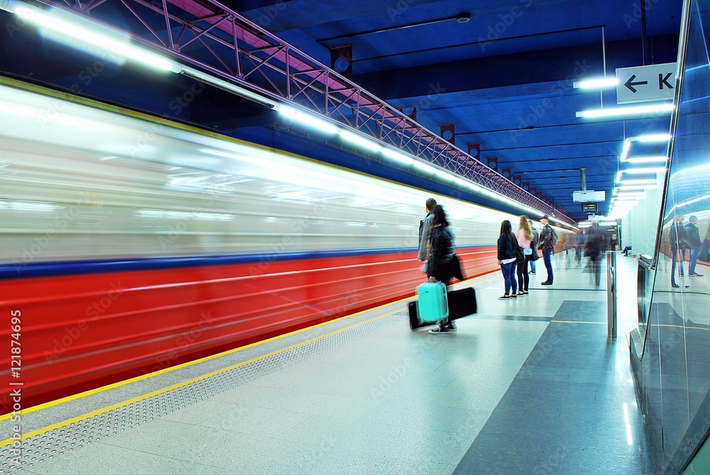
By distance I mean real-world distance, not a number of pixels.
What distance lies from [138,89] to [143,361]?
4.73 metres

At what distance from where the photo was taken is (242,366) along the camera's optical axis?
4.36 meters

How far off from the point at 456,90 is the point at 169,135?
6.44 meters

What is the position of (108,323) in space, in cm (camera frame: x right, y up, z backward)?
(-195, -68, -381)

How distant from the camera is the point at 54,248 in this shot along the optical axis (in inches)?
136

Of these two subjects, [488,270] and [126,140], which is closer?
[126,140]

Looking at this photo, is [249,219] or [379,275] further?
[379,275]

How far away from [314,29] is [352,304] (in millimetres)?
4651

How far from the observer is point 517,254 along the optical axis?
28.7 ft

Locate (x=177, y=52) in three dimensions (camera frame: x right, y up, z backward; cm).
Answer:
(-197, 205, -536)

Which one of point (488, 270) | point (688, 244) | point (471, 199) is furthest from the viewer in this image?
point (471, 199)

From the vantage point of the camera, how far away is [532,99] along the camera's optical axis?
38.2 ft

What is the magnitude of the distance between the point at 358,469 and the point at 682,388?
1.47 metres

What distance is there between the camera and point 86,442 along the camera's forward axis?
276 cm

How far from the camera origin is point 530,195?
3047 cm

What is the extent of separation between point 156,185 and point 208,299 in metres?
1.24

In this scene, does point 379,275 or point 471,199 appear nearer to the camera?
point 379,275

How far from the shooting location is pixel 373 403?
11.0 ft

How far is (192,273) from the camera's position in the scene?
15.1ft

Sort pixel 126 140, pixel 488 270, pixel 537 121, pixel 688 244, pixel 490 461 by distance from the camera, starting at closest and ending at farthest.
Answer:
1. pixel 688 244
2. pixel 490 461
3. pixel 126 140
4. pixel 537 121
5. pixel 488 270

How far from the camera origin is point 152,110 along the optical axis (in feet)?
24.3

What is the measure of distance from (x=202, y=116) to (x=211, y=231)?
4.12 m

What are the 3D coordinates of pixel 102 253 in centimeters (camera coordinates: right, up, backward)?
(-197, -12, -377)
